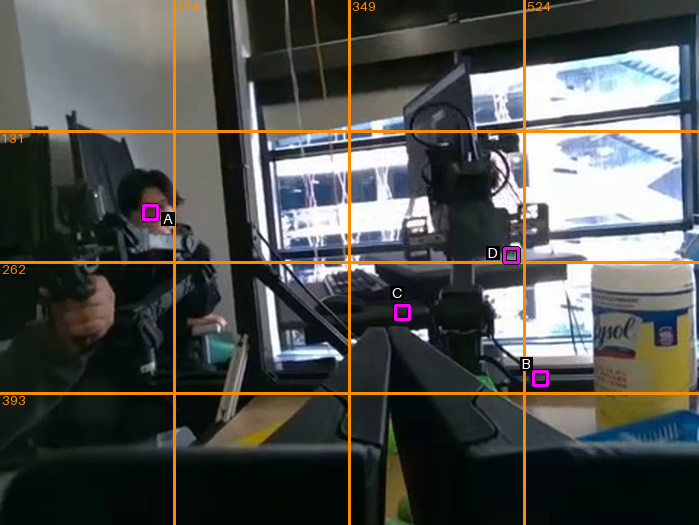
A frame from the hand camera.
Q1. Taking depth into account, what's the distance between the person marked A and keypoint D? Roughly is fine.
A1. approximately 126 centimeters

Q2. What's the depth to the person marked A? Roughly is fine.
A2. approximately 172 centimeters

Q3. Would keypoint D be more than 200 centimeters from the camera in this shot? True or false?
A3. false

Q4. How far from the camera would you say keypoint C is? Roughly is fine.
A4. approximately 112 centimeters

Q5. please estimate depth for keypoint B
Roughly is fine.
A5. approximately 74 centimeters

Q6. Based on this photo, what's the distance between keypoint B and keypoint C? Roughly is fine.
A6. approximately 42 centimeters

